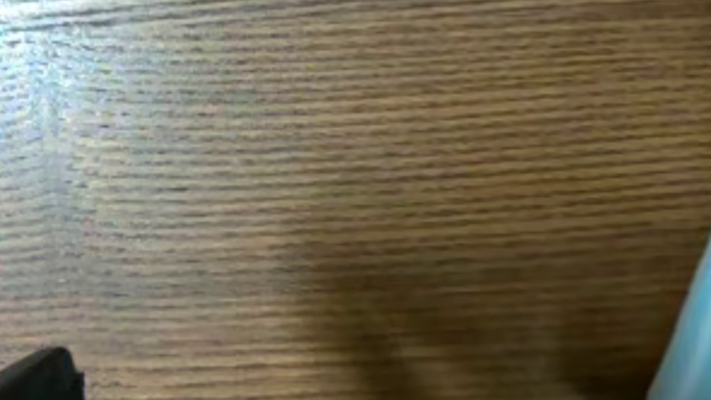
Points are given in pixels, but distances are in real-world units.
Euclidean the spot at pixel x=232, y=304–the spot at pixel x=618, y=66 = 8 centimeters
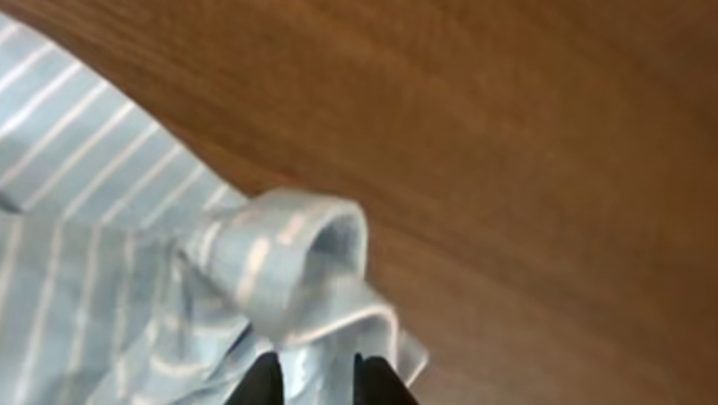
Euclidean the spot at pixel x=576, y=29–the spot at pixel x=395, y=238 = 14 centimeters
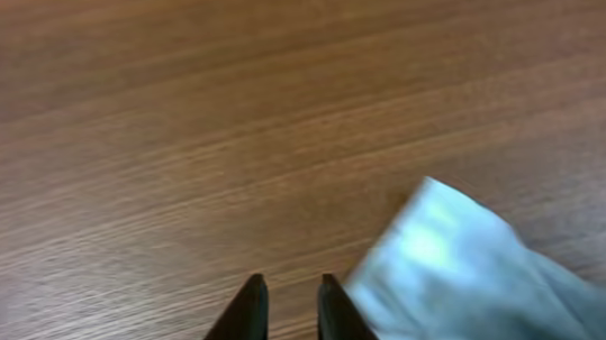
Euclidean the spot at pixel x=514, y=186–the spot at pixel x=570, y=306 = 6 centimeters
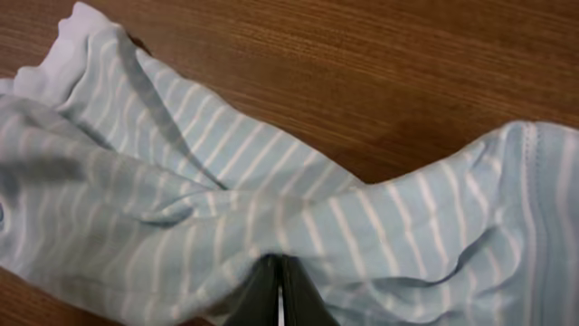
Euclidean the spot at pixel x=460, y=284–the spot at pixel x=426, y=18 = 13 centimeters
